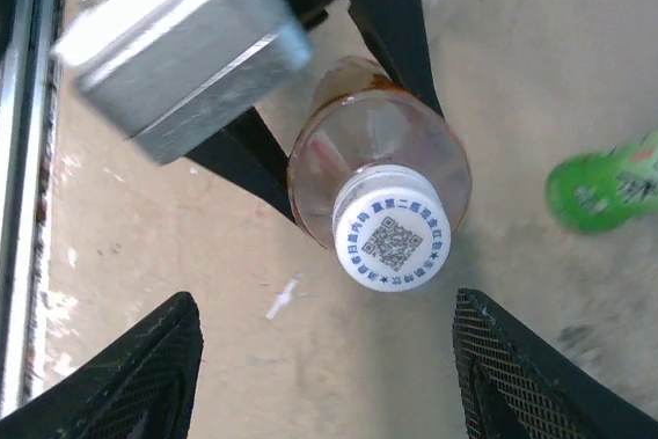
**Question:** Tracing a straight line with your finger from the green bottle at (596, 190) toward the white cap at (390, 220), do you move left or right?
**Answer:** left

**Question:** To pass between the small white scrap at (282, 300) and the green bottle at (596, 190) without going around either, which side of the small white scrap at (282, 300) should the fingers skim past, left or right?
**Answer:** right

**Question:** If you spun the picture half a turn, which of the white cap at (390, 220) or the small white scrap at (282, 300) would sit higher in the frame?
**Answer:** the small white scrap

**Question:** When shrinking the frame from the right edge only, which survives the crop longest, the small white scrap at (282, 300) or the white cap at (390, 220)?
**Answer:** the small white scrap

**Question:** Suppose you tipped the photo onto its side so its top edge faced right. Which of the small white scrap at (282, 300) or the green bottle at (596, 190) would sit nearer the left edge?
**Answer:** the small white scrap

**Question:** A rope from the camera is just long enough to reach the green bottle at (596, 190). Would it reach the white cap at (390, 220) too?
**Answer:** yes

